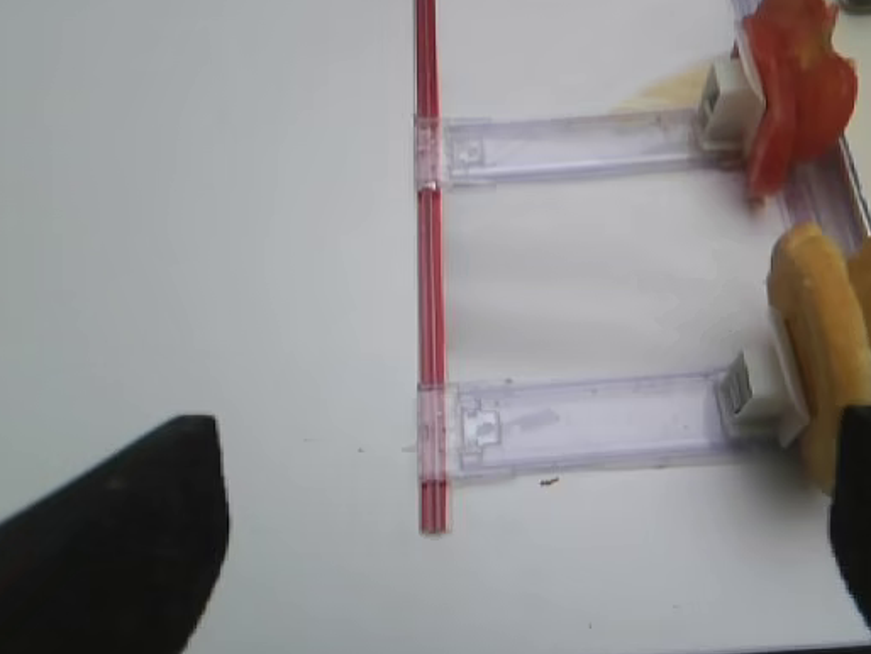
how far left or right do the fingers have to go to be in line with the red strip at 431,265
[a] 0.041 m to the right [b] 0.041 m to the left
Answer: [b]
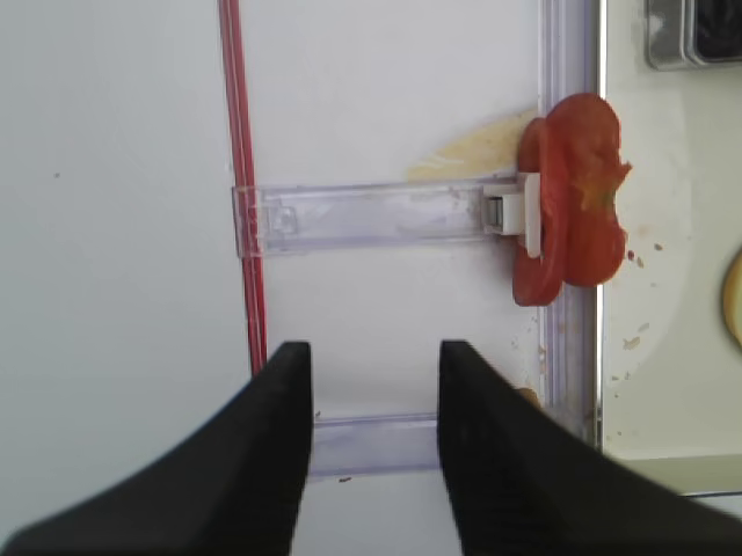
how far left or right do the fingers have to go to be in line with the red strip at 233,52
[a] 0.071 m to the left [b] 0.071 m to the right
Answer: [a]
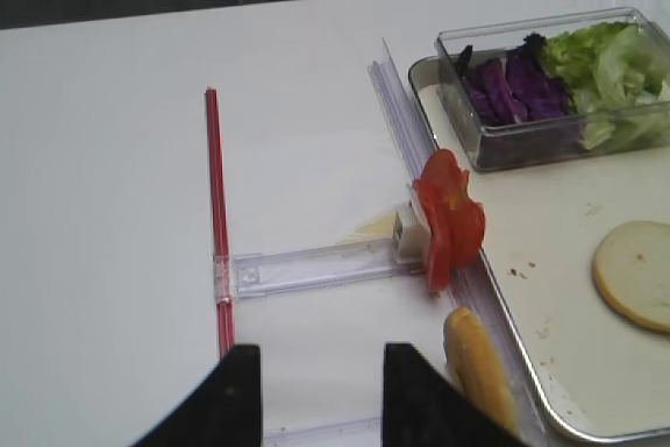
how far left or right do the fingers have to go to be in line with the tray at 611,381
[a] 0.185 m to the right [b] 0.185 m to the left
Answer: [a]
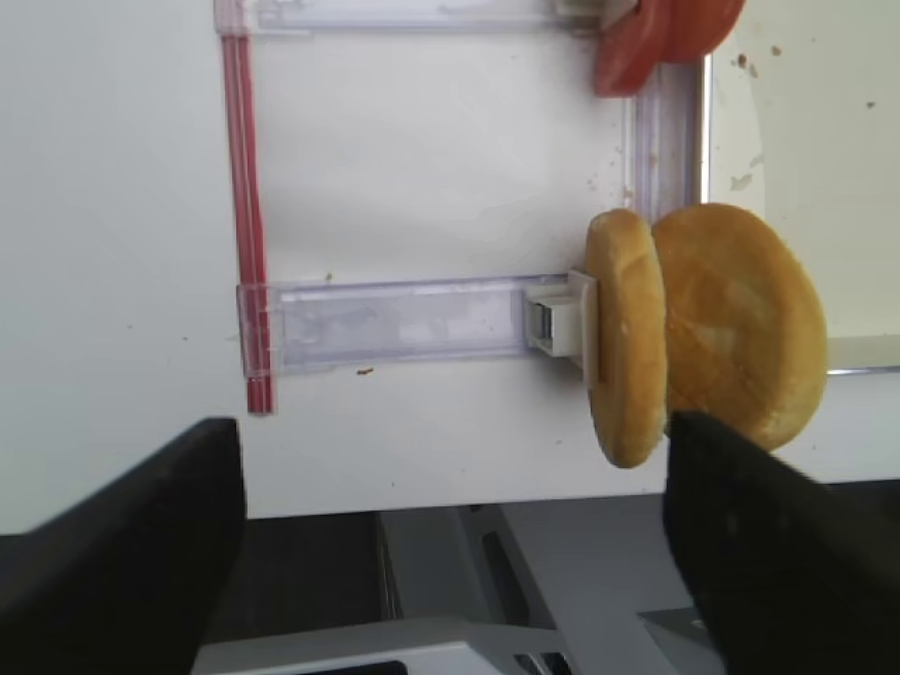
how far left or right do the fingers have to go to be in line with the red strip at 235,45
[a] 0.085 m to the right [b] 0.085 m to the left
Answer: [b]
